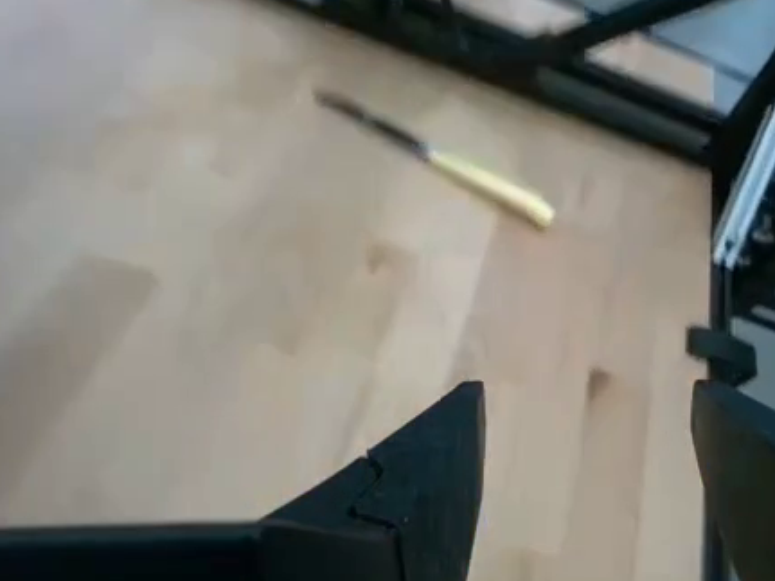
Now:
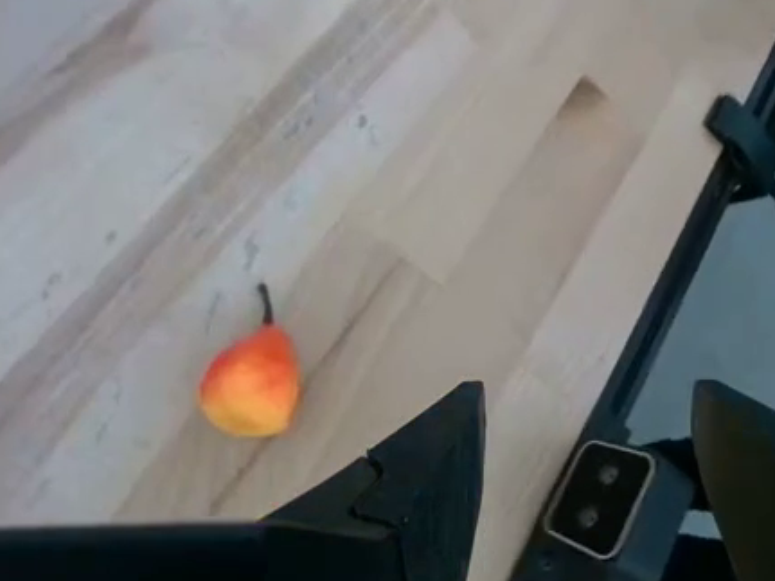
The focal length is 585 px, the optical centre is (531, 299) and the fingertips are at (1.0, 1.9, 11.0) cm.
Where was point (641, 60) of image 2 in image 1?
[623, 334]
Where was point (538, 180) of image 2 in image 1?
[594, 455]
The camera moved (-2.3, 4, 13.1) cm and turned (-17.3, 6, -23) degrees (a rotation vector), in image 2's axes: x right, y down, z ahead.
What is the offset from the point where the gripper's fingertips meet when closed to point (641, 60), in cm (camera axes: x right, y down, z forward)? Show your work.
In image 1: (623, 334)
Lens distortion: small
Without the rotation = (623, 334) rotated by (17.3, -6, 23) degrees = (578, 182)
Shift in y = 182 − 60 = 122 px
Pixels from centre = 182 − 299 = -117 px
Depth = (focal length × move down − pixels from centre × move ahead) ÷ shift = (585 × 4 − (-117) × 13.1) ÷ 122 = (2340 − (-1532.7)) ÷ 122 = 3872.7 ÷ 122 = 31.7 cm
Right of the camera = (x − centre x) × depth ÷ focal length = (641 − 531) × 31.7 ÷ 585 = 6.0 cm
Down from the camera = (y − centre y) × depth ÷ focal length = (60 − 299) × 31.7 ÷ 585 = -13.0 cm
From the fingertips = (right, down, depth) − fingertips = (6.0, -13.0, 31.7) − (1.0, 1.9, 11.0) = (5.0, -14.9, 20.7) cm
Would the fingertips close on that exact spot? no
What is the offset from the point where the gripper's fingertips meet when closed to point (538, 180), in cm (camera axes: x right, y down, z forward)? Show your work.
In image 1: (594, 455)
Lens distortion: small
Without the rotation = (594, 455) rotated by (17.3, -6, 23) degrees = (504, 279)
Shift in y = 279 − 180 = 99 px
Pixels from centre = 279 − 299 = -20 px
Depth = (focal length × move down − pixels from centre × move ahead) ÷ shift = (585 × 4 − (-20) × 13.1) ÷ 99 = (2340 − (-262)) ÷ 99 = 2602 ÷ 99 = 26.3 cm
Right of the camera = (x − centre x) × depth ÷ focal length = (538 − 531) × 26.3 ÷ 585 = 0.3 cm
Down from the camera = (y − centre y) × depth ÷ focal length = (180 − 299) × 26.3 ÷ 585 = -5.3 cm
From the fingertips = (right, down, depth) − fingertips = (0.3, -5.3, 26.3) − (1.0, 1.9, 11.0) = (-0.7, -7.2, 15.3) cm
Would the fingertips close on that exact spot? no
